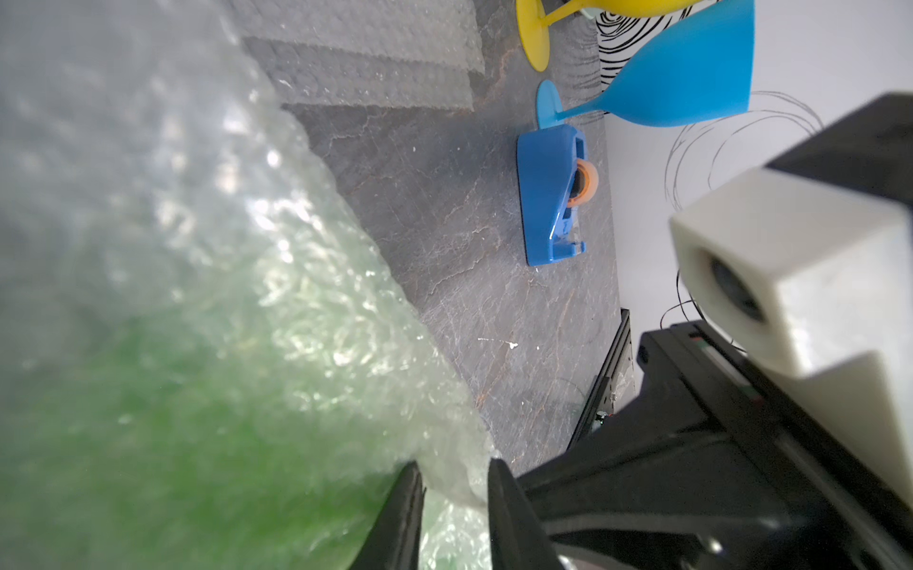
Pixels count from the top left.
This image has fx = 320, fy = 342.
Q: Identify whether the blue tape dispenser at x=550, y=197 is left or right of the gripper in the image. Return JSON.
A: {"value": "right"}
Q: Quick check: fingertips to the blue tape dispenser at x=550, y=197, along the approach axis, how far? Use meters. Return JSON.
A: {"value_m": 0.232}
